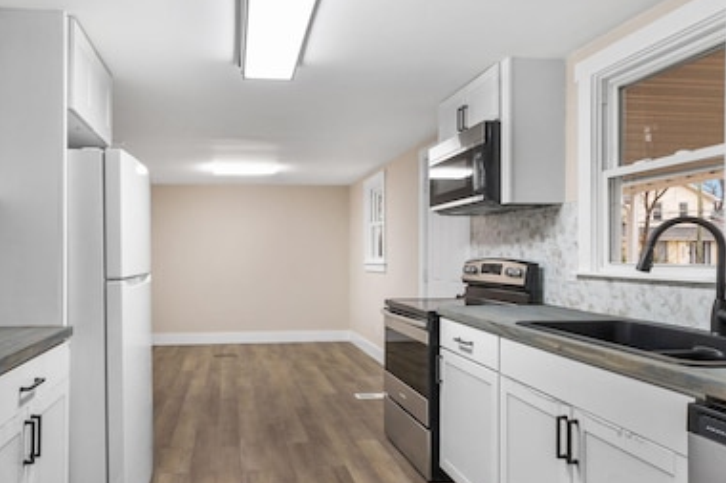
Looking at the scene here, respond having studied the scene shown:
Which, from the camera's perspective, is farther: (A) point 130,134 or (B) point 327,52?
(A) point 130,134

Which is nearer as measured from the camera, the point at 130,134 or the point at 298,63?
the point at 298,63

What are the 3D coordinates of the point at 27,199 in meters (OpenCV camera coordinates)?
(-1.36, -0.17, 2.16)

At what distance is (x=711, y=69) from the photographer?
2.49 metres

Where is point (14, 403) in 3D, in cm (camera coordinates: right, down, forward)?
(-108, 50, 160)

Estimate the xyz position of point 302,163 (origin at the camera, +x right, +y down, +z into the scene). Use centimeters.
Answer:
(-69, -85, 629)

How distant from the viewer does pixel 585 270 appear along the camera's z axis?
115 inches

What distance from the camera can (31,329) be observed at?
6.77 ft

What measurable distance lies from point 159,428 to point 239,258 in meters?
4.23

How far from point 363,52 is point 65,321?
76.2 inches

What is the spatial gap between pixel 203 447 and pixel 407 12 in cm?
270

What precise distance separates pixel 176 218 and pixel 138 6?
223 inches

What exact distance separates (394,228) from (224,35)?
379 centimetres

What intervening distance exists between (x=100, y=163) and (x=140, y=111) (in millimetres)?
1789

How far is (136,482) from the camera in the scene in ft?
7.93

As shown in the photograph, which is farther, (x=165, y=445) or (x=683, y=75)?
(x=165, y=445)

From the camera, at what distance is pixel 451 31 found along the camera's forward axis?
9.06 feet

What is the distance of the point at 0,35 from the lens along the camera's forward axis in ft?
7.22

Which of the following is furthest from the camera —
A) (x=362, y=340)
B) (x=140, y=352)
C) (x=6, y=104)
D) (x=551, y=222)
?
(x=362, y=340)

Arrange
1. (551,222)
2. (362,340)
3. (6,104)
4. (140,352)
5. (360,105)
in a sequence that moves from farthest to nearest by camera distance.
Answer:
(362,340)
(360,105)
(551,222)
(140,352)
(6,104)

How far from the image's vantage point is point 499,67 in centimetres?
323

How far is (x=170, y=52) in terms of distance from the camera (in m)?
2.82

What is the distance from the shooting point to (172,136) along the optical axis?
15.5ft
